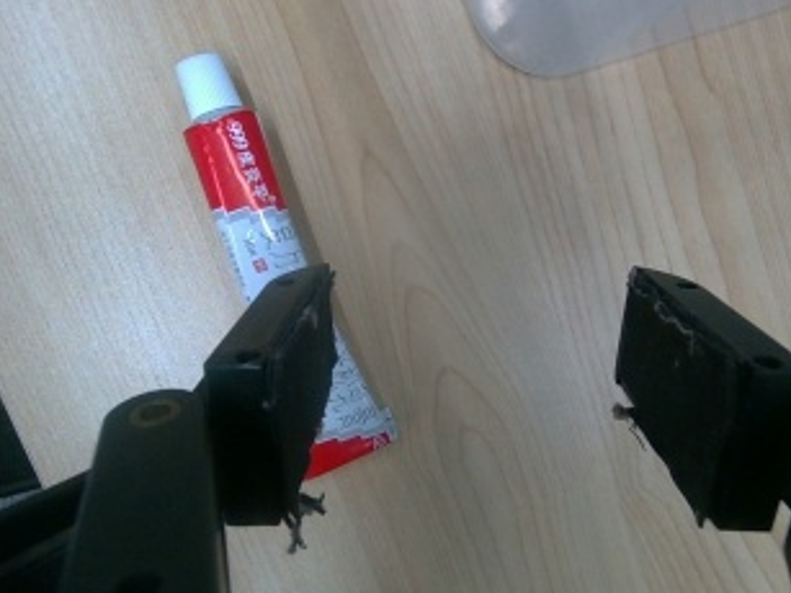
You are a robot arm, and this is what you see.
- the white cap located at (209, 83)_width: 1.3 centimetres
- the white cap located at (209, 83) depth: 15.5 centimetres
